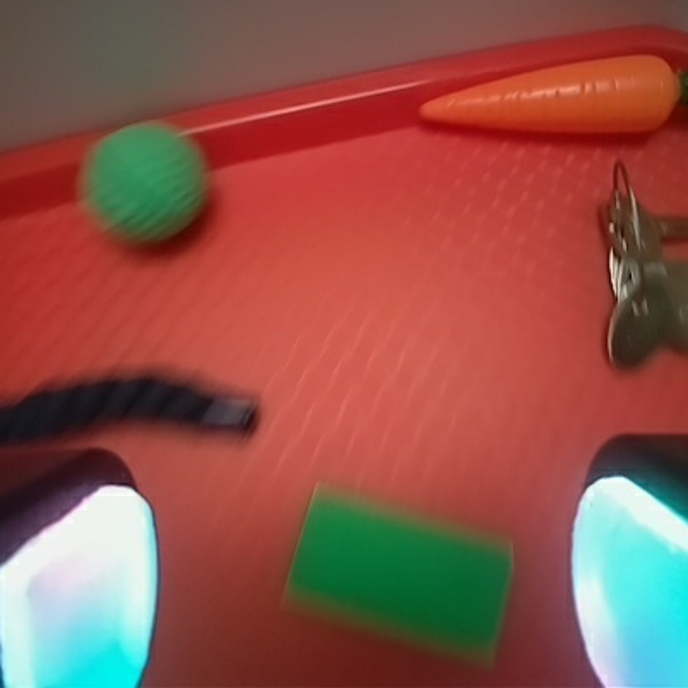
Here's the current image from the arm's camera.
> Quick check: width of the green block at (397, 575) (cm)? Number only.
3.7
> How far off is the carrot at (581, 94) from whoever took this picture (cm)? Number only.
20.2
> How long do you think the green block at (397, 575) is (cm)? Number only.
6.5
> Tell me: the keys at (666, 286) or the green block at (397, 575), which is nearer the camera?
green block
